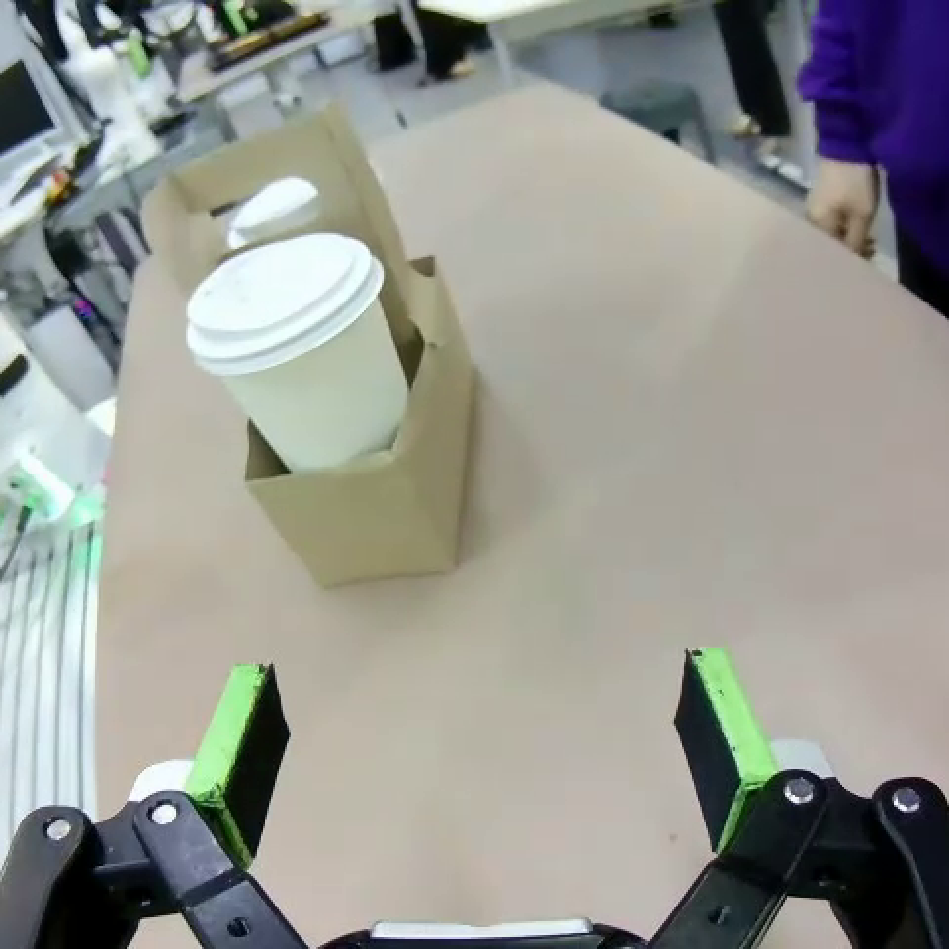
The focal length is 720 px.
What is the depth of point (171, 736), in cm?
36.5
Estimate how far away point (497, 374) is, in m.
0.481
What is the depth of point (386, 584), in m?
0.391
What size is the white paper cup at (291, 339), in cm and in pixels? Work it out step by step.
Real size ≈ 10.6 cm
Edge pixels: (272, 246), (318, 467)
Size in pixels = √((318 - 272)² + (467 - 246)²) = 226 px
